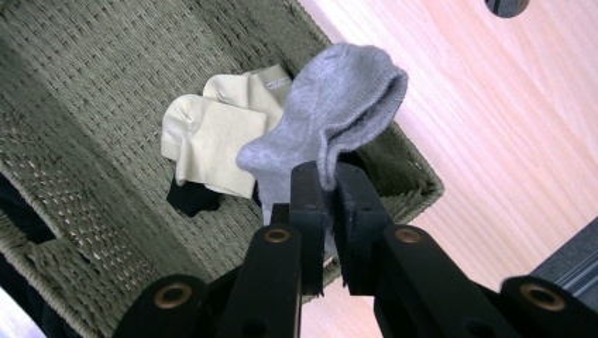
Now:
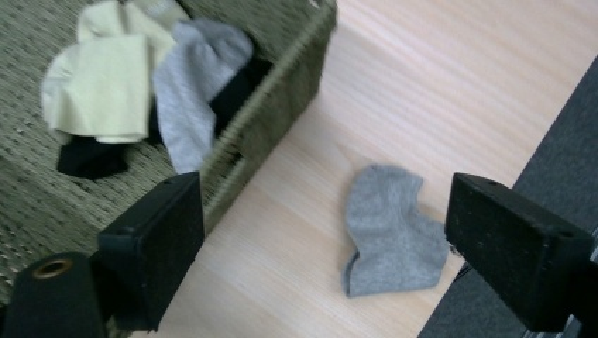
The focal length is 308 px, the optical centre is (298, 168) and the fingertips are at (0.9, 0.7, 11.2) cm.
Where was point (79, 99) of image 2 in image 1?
[201, 153]
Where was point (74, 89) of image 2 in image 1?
[197, 143]
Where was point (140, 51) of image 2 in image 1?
[259, 127]
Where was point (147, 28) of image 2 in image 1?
[265, 102]
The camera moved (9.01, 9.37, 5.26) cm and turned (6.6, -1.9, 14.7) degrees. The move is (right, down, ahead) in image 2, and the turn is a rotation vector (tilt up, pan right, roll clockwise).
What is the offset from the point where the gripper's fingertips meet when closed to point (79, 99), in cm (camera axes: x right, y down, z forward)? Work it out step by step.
In image 1: (201, 153)
Lens distortion: small
Without the rotation = (201, 153) rotated by (-6.6, 1.9, -14.7) degrees = (215, 212)
Parallax in x = 215 − 79 = 136 px
Pixels from centre = 215 − 298 = -83 px
Depth = (focal length × move right − pixels from centre × move ahead) / parallax = (308 × 9.01 − (-83) × 5.26) / 136 = (2775.08 − (-436.58)) / 136 = 3211.66 / 136 = 23.6 cm
Right of the camera ≈ -16.9 cm
Down from the camera ≈ -5.4 cm
Offset = (right, down, depth) − fingertips = (-16.9, -5.4, 23.6) − (0.9, 0.7, 11.2) = (-17.8, -6.1, 12.4) cm
Between the fingers? no
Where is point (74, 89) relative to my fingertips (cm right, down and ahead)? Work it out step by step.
In image 1: (197, 143)
Lens distortion: small
Without the rotation = (197, 143) rotated by (-6.6, 1.9, -14.7) degrees = (209, 203)
Parallax in x = 209 − 74 = 135 px
Pixels from centre = 209 − 298 = -89 px
Depth = (focal length × move right − pixels from centre × move ahead) / parallax = (308 × 9.01 − (-89) × 5.26) / 135 = (2775.08 − (-468.14)) / 135 = 3243.22 / 135 = 24.0 cm
Right of the camera ≈ -17.7 cm
Down from the camera ≈ -6.3 cm
Offset = (right, down, depth) − fingertips = (-17.7, -6.3, 24.0) − (0.9, 0.7, 11.2) = (-18.6, -7.0, 12.8) cm
Between the fingers? no
